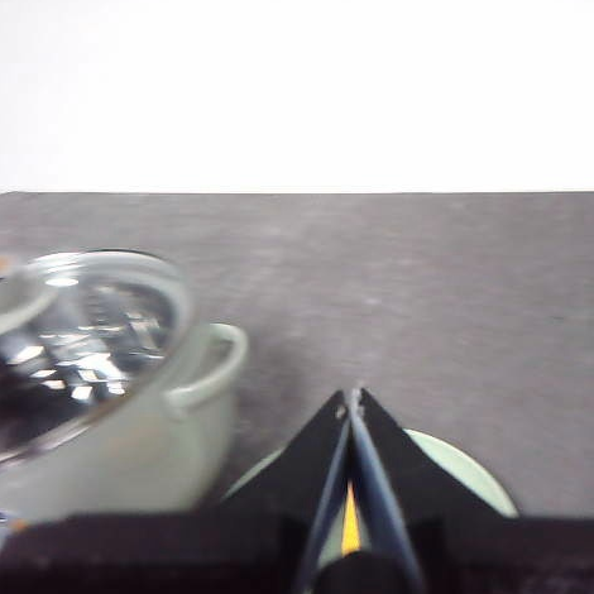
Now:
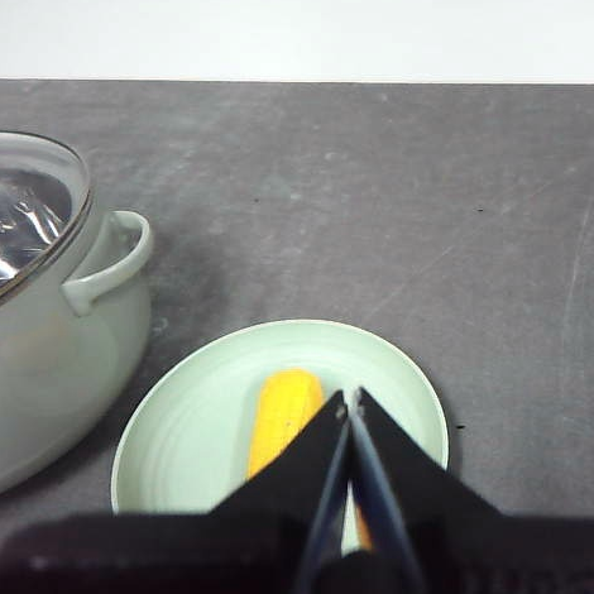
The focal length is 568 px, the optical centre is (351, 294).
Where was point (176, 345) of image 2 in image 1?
[256, 447]
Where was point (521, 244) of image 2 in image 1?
out of view
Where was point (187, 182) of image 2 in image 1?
[273, 287]
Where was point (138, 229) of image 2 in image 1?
[234, 341]
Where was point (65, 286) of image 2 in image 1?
[168, 394]
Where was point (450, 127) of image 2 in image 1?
[523, 233]
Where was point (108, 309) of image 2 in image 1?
[200, 413]
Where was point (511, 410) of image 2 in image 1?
hidden
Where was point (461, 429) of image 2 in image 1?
hidden
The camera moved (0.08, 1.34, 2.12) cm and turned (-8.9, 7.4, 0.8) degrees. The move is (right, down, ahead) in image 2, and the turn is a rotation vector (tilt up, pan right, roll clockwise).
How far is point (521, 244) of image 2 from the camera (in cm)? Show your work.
Same point in image 1: out of view, so can't triangulate
Depth ≈ 50.3 cm
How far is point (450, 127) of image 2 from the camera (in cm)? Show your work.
Same point in image 1: (523, 233)
Lens distortion: small
With the camera's turn undone = (523, 233) rotated by (8.9, -7.4, -0.8) degrees = (448, 143)
Disparity in y = 143 - 127 = 16 px
Pixels from centre = 143 - 294 = -151 px
Depth = (focal length · move down - pixels from centre · move ahead) / disparity = (568 · 1.34 - (-151) · 2.12) / 16 = (761.12 - (-320.12)) / 16 = 1081.24 / 16 = 67.6 cm
